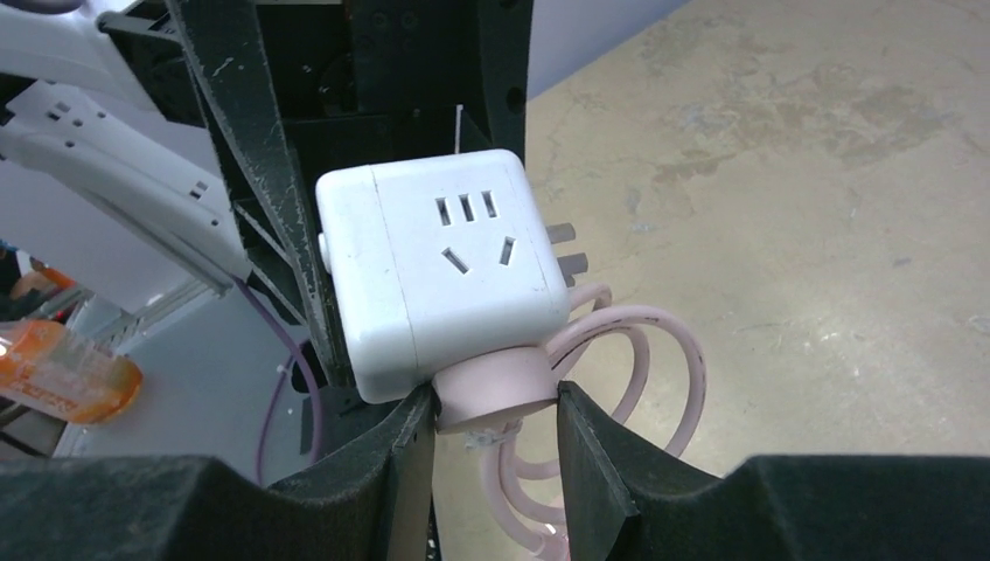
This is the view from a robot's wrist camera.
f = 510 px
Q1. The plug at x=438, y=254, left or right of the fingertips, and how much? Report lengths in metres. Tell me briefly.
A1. Probably 0.015 m left.

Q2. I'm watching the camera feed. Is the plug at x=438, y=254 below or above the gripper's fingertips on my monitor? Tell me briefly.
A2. The plug at x=438, y=254 appears above the gripper's fingertips in the 2D image.

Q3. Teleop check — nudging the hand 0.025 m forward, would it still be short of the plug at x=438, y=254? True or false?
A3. false

